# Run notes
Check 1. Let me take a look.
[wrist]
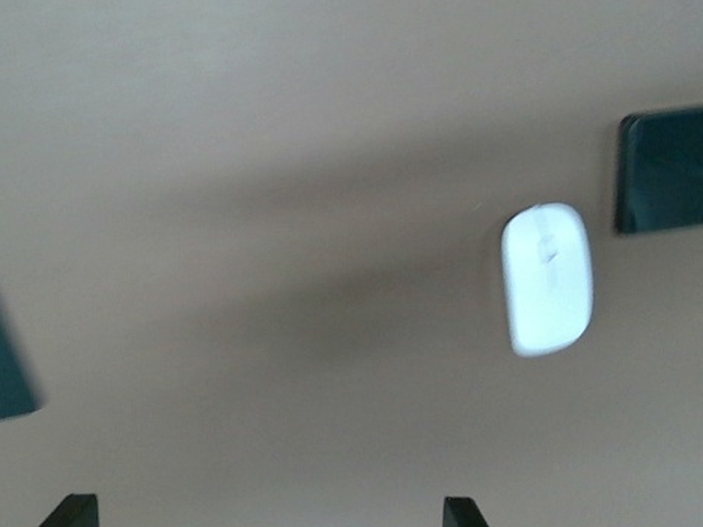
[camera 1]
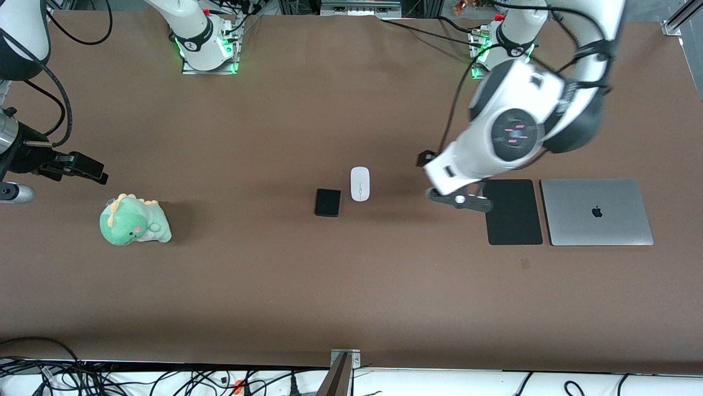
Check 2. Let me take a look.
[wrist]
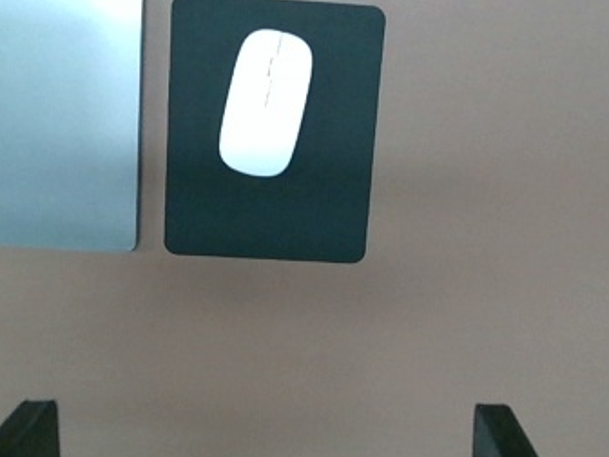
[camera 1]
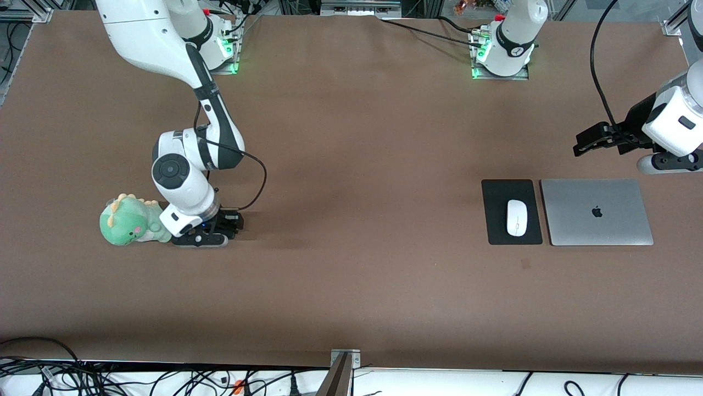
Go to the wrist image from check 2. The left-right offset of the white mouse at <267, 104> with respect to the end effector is 24 millimeters to the left.
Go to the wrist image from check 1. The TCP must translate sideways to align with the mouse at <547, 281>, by 181 millimeters to the right.
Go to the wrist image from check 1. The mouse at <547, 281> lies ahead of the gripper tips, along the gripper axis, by 259 millimeters.
